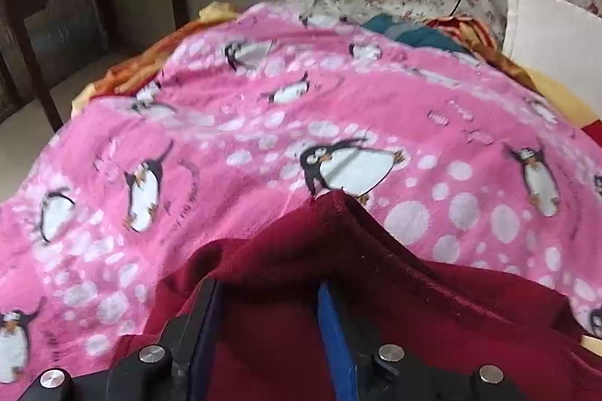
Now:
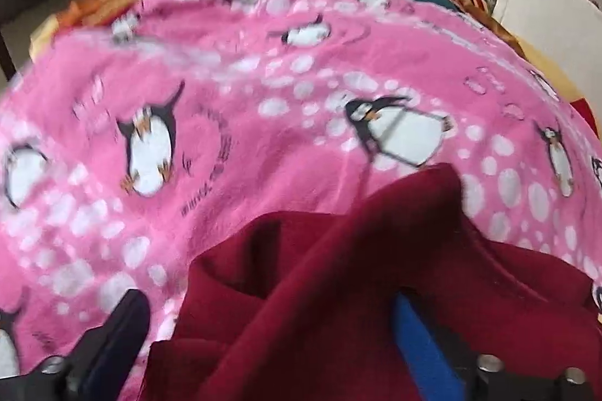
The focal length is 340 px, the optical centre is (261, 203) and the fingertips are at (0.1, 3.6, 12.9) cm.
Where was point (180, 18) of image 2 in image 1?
[193, 85]
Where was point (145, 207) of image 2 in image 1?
[138, 241]
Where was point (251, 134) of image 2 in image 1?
[216, 180]
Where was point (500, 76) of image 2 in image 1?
[470, 106]
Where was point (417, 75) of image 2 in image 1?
[379, 116]
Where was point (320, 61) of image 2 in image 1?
[291, 114]
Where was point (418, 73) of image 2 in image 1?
[381, 114]
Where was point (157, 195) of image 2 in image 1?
[147, 231]
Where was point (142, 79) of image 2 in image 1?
[143, 139]
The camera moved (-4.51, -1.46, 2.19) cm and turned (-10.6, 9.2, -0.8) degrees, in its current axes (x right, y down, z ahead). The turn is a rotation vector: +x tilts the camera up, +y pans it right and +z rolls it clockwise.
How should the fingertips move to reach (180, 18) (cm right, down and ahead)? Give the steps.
Match in image 1: (193, 85)
Lens distortion: too large to triangulate
Depth ≈ 26.5 cm
Right of the camera ≈ -7.2 cm
Down from the camera ≈ -16.6 cm
Offset = (right, down, depth) - fingertips = (-7.2, -16.6, 26.5) - (0.1, 3.6, 12.9) = (-7.3, -20.2, 13.6) cm
If I closed now, would that point be between the fingertips? no
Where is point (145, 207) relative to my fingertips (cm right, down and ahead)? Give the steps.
Match in image 1: (138, 241)
Lens distortion: small
Without the rotation = (138, 241) rotated by (10.6, -9.2, 0.8) degrees = (72, 176)
Shift in x = 72 - 145 = -73 px
Pixels from centre = 72 - 261 = -189 px
Depth = (focal length × move right - pixels from centre × move ahead) / shift = (340 × (-4.51) - (-189) × 2.19) / (-73) = (-1533.4 - (-413.91)) / (-73) = -1119.49 / (-73) = 15.3 cm
Right of the camera ≈ -5.5 cm
Down from the camera ≈ 0.2 cm
Offset = (right, down, depth) - fingertips = (-5.5, 0.2, 15.3) - (0.1, 3.6, 12.9) = (-5.6, -3.4, 2.4) cm
If I closed now, would that point be between the fingertips? no
